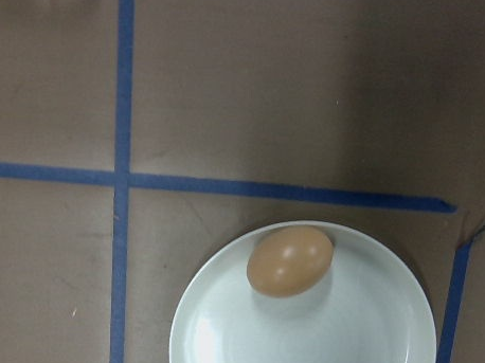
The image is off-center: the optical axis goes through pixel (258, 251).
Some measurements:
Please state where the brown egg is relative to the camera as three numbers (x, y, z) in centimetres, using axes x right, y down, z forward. (2.0, 0.6, 30.5)
